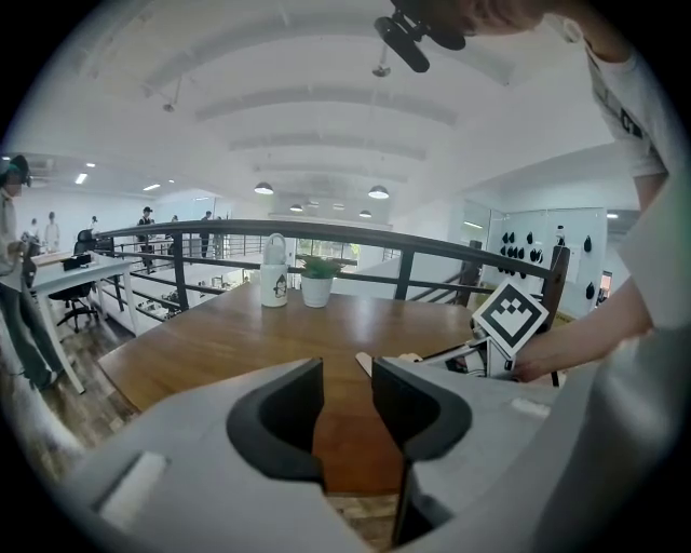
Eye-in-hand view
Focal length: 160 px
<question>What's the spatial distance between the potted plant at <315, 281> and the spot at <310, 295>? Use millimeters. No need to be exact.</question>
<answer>51mm.</answer>
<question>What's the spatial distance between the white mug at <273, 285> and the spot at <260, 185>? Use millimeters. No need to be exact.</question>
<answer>4296mm.</answer>
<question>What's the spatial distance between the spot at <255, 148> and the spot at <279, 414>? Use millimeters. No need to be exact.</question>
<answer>5402mm.</answer>
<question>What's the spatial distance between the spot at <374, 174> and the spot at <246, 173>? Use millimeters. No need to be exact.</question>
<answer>3779mm.</answer>
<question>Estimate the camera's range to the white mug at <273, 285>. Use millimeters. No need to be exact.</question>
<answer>443mm.</answer>
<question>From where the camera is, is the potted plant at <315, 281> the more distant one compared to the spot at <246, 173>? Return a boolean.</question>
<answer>False</answer>
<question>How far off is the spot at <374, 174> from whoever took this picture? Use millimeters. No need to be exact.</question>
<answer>4080mm.</answer>
